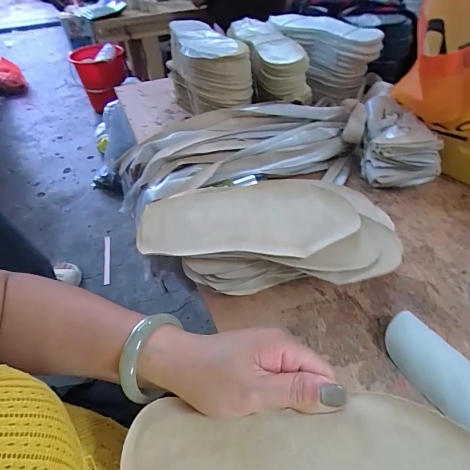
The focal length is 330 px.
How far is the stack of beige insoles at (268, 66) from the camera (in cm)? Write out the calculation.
Endpoints: (251, 18), (291, 102)
Real size ≈ 18.4 cm
Apparent size = √((291 - 251)² + (102 - 18)²) = 93 px
Distance = focal length · real size / apparent size = 330 · 18.4 / 93 = 65.3 cm
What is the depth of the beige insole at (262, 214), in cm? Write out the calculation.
Endpoints: (140, 218), (359, 218)
Real size ≈ 24.9 cm
Apparent size = 359 - 140 = 219 px
Distance = focal length · real size / apparent size = 330 · 24.9 / 219 = 37.5 cm
